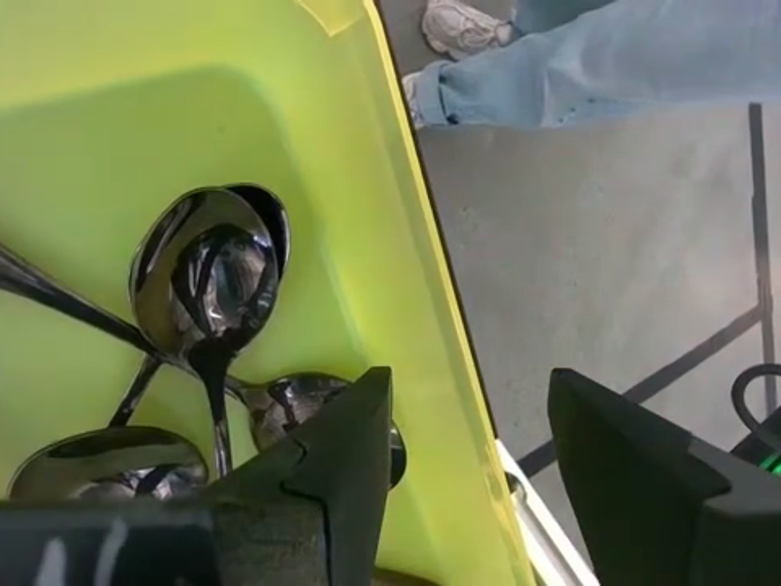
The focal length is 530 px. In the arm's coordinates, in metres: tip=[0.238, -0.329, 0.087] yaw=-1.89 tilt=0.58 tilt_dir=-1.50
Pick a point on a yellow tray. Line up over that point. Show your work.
Yellow tray: at (407, 244)
Going straight down, the gripper lands at: (326, 324)
Gap right in the picture ≈ 0.002 m
Gap up in the picture ≈ 0.028 m
Picture right, in the arm's axes = (cos(yaw), sin(yaw)) = (cos(-1.89), sin(-1.89)) = (-0.314, -0.949)
Picture up, in the arm's axes = (-sin(yaw), cos(yaw)) = (0.949, -0.314)
Move = gap right * picture right + gap up * picture up = 0.002 * (-0.314, -0.949) + 0.028 * (0.949, -0.314) = (0.026, -0.011) m
New position = tip + move = (0.238, -0.329) + (0.026, -0.011) = (0.264, -0.340) m
Length of the move = sqrt(0.026^2 + (-0.011)^2) = 0.028 m
Lined up already (within 0.02 m)? 0.028 >= 0.02, so no
